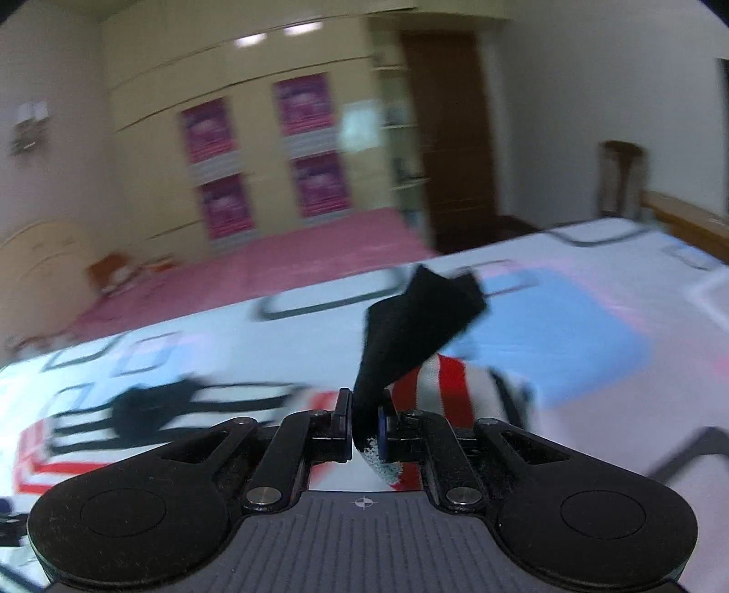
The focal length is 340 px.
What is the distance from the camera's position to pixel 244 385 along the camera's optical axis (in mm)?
372

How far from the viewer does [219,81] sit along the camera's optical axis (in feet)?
6.328

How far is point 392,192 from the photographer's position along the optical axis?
259.0 centimetres

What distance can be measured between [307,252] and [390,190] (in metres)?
1.331

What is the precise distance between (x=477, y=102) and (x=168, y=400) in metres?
3.474

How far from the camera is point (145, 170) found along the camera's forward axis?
2120 mm

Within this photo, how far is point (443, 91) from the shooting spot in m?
2.626

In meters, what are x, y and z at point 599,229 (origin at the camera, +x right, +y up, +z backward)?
(0.498, 0.181, -0.578)

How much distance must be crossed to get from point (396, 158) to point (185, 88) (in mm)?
1913

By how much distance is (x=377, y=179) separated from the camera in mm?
2518

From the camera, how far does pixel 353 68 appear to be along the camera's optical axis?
206.4cm

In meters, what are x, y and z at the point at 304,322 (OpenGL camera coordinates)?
(-0.087, -0.010, -0.488)

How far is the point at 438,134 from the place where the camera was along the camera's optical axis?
2.817 m

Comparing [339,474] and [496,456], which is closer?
[496,456]

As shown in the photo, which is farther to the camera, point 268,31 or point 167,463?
point 268,31

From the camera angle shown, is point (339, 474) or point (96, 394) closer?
point (339, 474)

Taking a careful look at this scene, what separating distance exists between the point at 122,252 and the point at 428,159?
2707 mm
